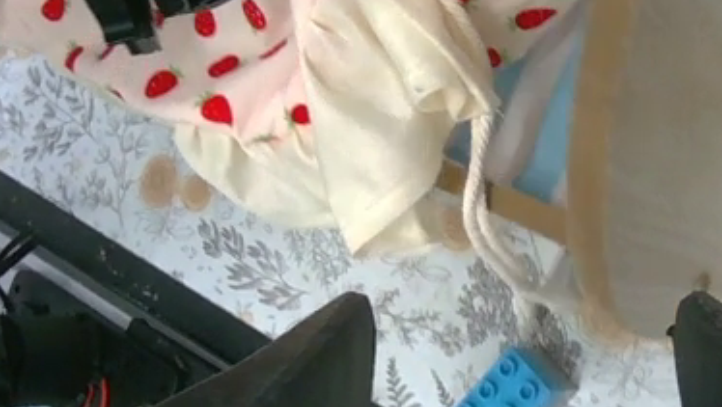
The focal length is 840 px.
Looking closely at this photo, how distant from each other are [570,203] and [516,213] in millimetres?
113

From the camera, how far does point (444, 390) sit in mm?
474

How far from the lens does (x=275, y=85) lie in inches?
15.35

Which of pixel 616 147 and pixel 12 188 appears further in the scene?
pixel 12 188

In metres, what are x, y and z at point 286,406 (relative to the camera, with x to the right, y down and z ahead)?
(-0.008, 0.023, 0.098)

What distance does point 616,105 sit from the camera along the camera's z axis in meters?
0.19

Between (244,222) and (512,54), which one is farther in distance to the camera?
(244,222)

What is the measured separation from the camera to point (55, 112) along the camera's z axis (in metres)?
0.73

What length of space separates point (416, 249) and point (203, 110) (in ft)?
0.42

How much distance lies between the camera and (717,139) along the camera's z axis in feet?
0.83

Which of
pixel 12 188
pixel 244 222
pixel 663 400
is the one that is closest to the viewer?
pixel 663 400

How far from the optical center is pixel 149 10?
0.968ft

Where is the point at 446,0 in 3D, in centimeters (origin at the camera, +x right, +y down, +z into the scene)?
(3.2, -7.4, 30.6)

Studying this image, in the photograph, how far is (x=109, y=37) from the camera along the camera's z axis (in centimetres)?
28.5

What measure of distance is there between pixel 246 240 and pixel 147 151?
0.12 meters

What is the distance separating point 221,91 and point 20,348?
277 mm

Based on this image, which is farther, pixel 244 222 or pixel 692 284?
pixel 244 222

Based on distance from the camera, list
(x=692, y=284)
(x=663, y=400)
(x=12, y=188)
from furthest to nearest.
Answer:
(x=12, y=188) > (x=663, y=400) > (x=692, y=284)

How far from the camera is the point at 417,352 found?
0.49m

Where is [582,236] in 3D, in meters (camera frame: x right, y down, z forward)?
(0.059, 0.009, 0.217)

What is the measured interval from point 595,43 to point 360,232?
16.8 cm

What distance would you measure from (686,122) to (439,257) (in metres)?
0.27

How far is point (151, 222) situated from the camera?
0.64m
